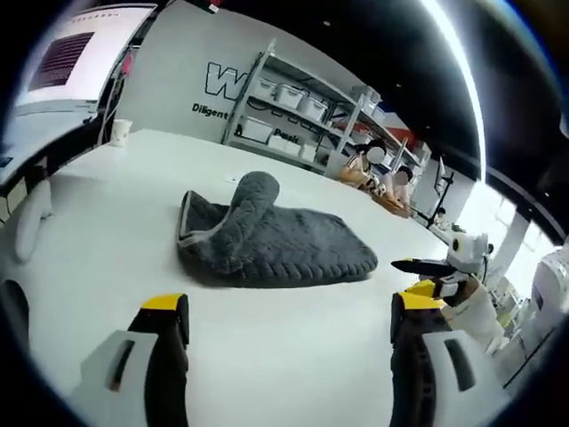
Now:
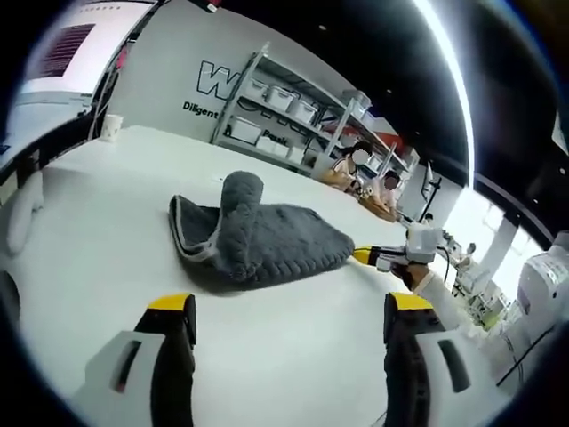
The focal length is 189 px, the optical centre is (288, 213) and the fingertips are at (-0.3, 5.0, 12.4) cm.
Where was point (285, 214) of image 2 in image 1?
[304, 219]
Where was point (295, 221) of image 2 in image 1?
[312, 226]
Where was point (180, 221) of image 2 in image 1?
[187, 214]
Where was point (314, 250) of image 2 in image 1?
[326, 257]
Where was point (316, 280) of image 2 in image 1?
[329, 288]
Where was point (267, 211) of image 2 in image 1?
[283, 213]
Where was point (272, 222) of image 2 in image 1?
[284, 225]
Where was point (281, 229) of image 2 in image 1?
[292, 232]
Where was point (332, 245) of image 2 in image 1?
[351, 255]
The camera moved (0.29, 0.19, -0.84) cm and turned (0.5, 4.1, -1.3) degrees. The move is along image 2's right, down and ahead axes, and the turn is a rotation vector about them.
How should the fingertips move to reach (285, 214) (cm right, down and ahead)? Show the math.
Match in image 1: (304, 219)
Lens distortion: small
Corrected for the turn = (304, 219) rotated by (-0.5, -4.1, 1.3) degrees = (290, 221)
Parallax in y = 221 - 214 = 7 px, too small to triangulate
Estimated depth ≈ 38.7 cm
Right of the camera = (x - centre x) · depth / focal length = (285 - 288) · 38.7 / 189 = -0.6 cm
Down from the camera = (y - centre y) · depth / focal length = (214 - 213) · 38.7 / 189 = 0.2 cm
Offset = (right, down, depth) - fingertips = (-0.6, 0.2, 38.7) - (-0.3, 5.0, 12.4) = (-0.3, -4.8, 26.3) cm
Is that point where the fingertips would close? no
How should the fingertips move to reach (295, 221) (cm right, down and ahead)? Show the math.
Match in image 1: (312, 226)
Lens distortion: small
Corrected for the turn = (312, 226) rotated by (-0.5, -4.1, 1.3) degrees = (298, 228)
Parallax in y = 228 - 221 = 7 px, too small to triangulate
Estimated depth ≈ 38.1 cm
Right of the camera = (x - centre x) · depth / focal length = (295 - 288) · 38.1 / 189 = 1.4 cm
Down from the camera = (y - centre y) · depth / focal length = (221 - 213) · 38.1 / 189 = 1.6 cm
Offset = (right, down, depth) - fingertips = (1.4, 1.6, 38.1) - (-0.3, 5.0, 12.4) = (1.7, -3.4, 25.7) cm
Is that point where the fingertips would close? no
